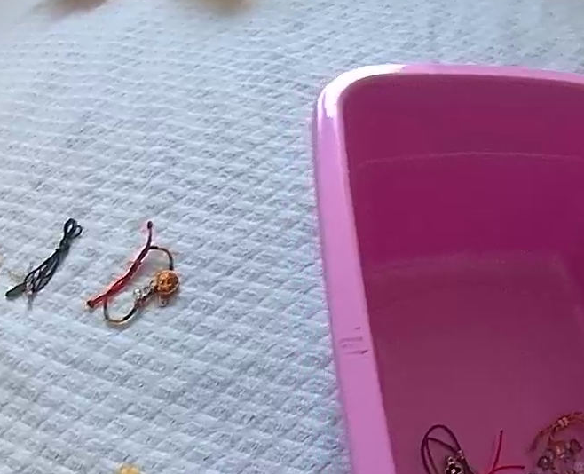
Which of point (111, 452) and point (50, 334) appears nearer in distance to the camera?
point (111, 452)

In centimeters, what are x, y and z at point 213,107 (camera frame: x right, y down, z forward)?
(-8.3, -13.5, 55.2)

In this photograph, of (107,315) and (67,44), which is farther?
(67,44)

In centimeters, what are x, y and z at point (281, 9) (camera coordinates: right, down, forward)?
(-2.1, -29.0, 65.0)

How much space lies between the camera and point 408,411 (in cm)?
37.3

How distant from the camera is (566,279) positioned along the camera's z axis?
43.0 centimetres

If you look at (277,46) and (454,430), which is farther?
(277,46)

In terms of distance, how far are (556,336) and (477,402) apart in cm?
9.3

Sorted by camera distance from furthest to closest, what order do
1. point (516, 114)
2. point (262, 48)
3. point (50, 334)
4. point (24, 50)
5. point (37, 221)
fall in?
1. point (24, 50)
2. point (262, 48)
3. point (37, 221)
4. point (50, 334)
5. point (516, 114)

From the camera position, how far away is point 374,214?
1.268 ft

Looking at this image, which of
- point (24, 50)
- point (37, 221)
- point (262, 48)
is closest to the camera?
point (37, 221)

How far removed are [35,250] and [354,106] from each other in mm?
333

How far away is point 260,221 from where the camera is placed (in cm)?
47.3

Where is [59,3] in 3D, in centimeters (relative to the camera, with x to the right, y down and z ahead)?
(-35.2, -36.5, 71.4)

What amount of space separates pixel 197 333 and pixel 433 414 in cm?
19.1

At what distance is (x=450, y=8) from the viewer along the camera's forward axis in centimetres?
65.1

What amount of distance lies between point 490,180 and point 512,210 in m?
0.044

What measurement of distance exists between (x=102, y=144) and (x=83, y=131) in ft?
0.109

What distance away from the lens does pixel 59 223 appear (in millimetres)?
489

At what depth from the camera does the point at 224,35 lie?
2.051ft

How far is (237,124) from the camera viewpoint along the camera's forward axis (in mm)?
535

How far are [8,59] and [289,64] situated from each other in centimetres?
39.2

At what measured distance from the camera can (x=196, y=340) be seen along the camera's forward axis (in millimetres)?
414
